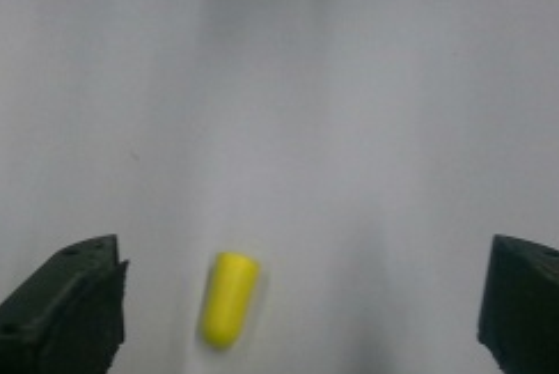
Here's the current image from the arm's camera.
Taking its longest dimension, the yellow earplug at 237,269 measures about 1.0 inches.
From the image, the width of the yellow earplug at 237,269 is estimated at 0.4 inches.
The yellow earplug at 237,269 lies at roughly 5.3 inches from the camera.
